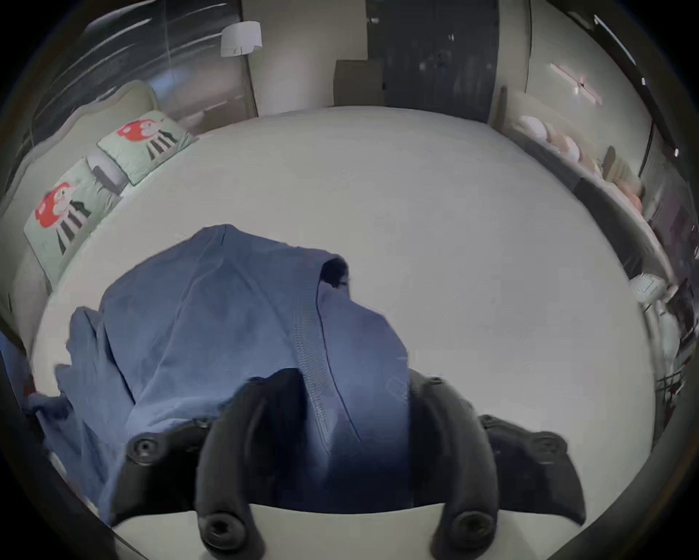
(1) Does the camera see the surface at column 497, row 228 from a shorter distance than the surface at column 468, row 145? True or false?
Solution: True.
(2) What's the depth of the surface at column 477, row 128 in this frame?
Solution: 51.9 centimeters.
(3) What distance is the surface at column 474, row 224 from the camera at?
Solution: 18.7 centimeters.
